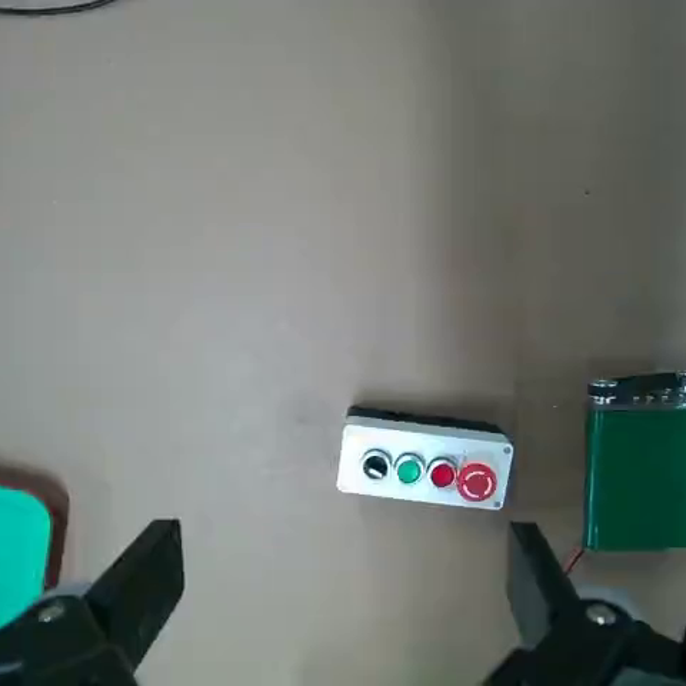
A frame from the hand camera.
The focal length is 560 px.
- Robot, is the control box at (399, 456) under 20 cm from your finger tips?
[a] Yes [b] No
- [b]
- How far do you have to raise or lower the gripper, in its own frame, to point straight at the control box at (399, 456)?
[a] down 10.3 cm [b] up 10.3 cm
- [a]
